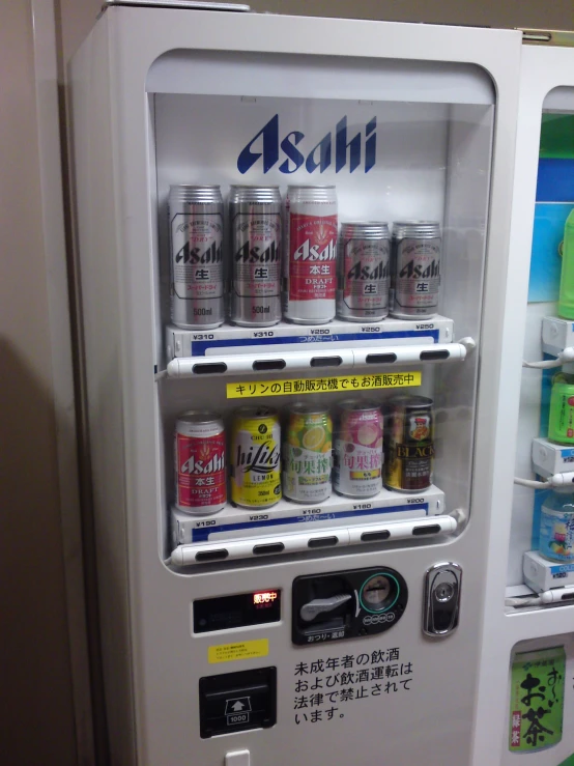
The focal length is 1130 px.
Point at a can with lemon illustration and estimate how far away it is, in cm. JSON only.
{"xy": [307, 454], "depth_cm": 137.2}
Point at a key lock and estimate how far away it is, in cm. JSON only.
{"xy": [441, 599], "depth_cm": 139.8}
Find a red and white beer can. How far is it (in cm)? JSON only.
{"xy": [310, 255], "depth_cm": 132.5}
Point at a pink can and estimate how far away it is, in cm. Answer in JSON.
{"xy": [359, 450], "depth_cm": 139.4}
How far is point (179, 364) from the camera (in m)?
1.254
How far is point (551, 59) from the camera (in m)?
1.368
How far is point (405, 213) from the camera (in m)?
1.439
